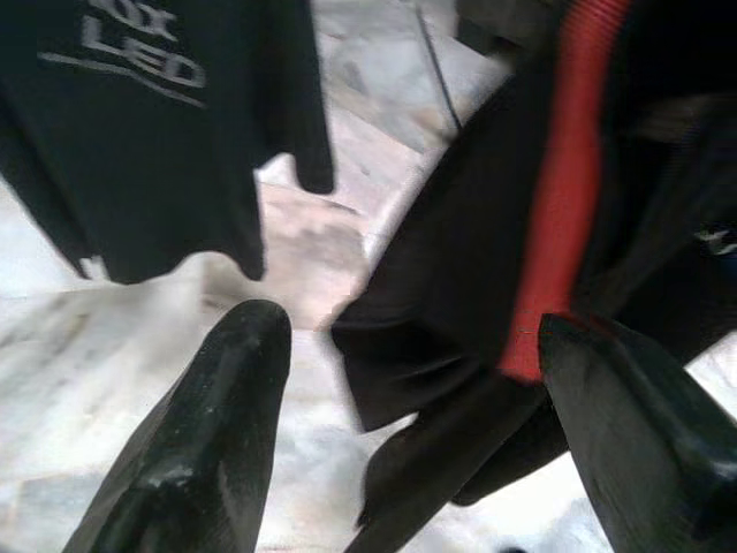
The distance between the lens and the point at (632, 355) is 2.9 in.
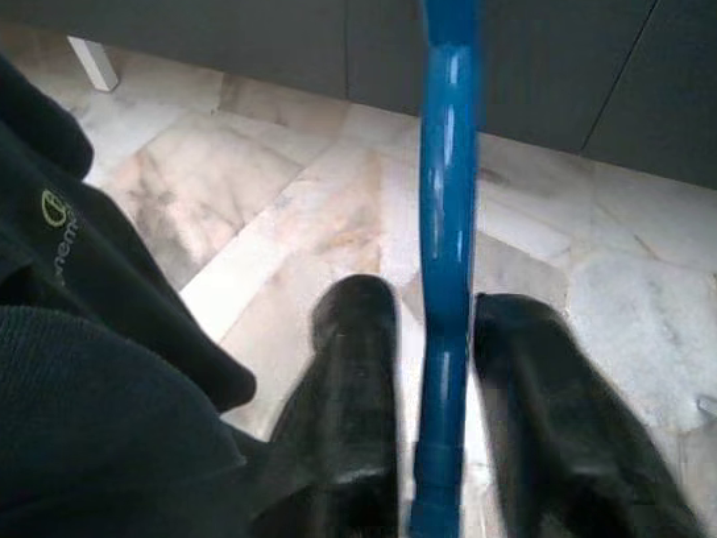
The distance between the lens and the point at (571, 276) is 37.2 in.
